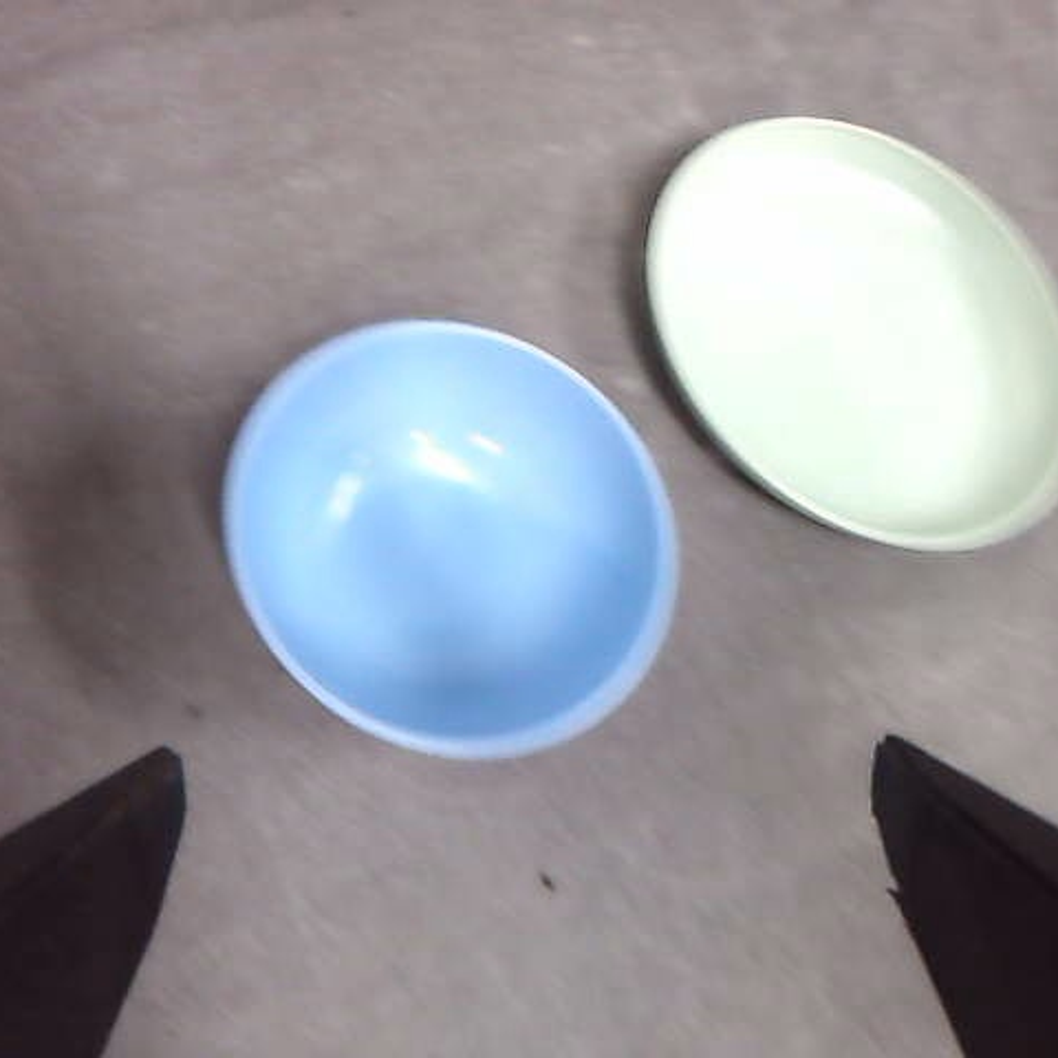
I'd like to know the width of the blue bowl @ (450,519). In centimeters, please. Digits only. 14
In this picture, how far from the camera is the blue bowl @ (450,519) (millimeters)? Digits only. 350
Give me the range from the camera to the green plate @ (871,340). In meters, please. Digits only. 0.44
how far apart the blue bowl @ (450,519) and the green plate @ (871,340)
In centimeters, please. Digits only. 21
